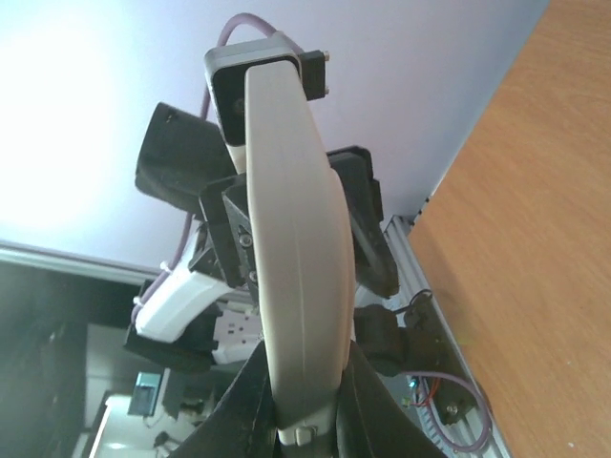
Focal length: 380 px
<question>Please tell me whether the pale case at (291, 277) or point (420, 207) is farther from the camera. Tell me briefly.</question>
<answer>Point (420, 207) sits farther back.</answer>
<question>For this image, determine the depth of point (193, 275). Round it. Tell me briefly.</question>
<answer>I'd estimate 36 cm.</answer>
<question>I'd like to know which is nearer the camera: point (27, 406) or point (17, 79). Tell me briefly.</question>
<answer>Point (17, 79) is closer.</answer>
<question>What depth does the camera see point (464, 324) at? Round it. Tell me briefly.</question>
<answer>54 cm, roughly.</answer>
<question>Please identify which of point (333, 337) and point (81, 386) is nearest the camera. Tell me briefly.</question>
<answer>Closer: point (333, 337)</answer>
